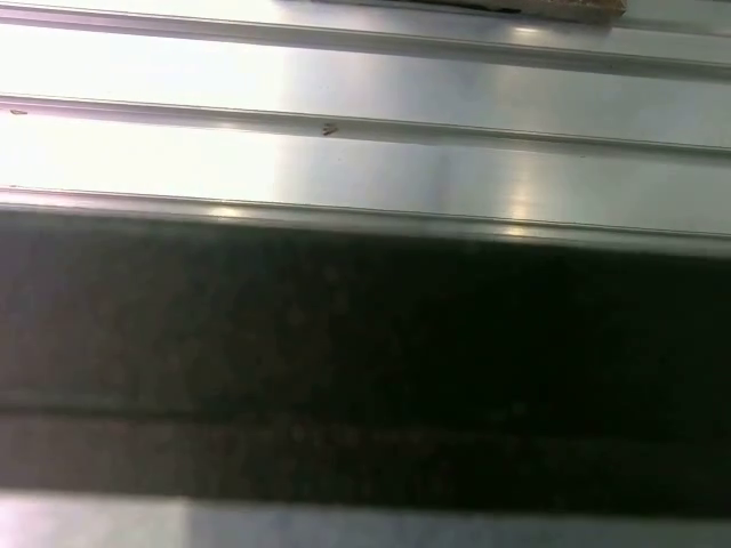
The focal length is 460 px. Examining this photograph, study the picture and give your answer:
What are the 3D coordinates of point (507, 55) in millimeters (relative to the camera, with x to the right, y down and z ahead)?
(66, -102, 205)

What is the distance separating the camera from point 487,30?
20.2 cm

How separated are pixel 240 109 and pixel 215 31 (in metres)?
0.039

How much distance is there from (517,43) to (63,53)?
19.9 cm

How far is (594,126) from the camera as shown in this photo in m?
0.199

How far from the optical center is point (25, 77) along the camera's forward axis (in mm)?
190

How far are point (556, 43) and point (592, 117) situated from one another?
3.7 cm

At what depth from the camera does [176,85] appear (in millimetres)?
193

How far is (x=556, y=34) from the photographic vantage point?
0.666 ft

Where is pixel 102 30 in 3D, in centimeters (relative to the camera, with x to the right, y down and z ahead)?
(-11.3, -10.8, 19.5)

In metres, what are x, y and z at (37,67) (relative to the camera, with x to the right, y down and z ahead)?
(-0.139, -0.090, 0.191)

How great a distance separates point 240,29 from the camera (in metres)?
0.197

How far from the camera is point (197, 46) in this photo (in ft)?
0.639

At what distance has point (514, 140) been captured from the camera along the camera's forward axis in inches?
7.81

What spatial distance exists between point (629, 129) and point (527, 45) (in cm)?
5.9

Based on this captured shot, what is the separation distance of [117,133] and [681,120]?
24.6 cm

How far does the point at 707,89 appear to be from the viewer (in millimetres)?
204
